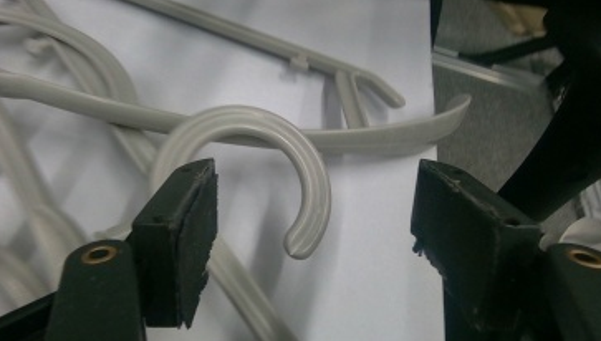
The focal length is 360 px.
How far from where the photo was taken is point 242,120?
0.136 m

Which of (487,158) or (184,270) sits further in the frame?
(487,158)

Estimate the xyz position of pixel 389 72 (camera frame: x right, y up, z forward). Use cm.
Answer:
(5.4, 6.0, 21.8)

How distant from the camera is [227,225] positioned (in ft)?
0.498

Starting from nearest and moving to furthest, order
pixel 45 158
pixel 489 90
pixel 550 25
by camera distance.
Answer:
pixel 45 158, pixel 550 25, pixel 489 90

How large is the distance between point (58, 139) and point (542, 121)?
1.506 metres

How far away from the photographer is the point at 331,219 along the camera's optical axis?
0.163 metres

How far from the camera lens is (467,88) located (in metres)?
1.313

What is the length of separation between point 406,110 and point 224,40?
0.112 m

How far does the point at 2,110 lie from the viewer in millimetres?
117

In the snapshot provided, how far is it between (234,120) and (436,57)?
54.03 inches

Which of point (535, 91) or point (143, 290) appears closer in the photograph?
point (143, 290)

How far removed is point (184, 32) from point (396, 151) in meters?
0.135

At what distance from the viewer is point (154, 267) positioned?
0.223ft

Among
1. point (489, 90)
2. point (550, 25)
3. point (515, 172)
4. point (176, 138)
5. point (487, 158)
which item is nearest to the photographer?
point (176, 138)

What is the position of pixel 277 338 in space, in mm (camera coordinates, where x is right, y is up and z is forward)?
(-8, -56, 119)

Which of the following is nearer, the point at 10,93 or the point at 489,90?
the point at 10,93

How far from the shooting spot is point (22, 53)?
17.2 cm

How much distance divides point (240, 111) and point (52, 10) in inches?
5.13

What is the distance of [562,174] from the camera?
13.58 inches

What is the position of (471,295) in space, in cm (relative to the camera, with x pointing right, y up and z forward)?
(3.8, -2.8, 8.2)

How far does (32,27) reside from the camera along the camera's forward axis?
0.526 ft

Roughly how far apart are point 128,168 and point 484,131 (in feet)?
4.195
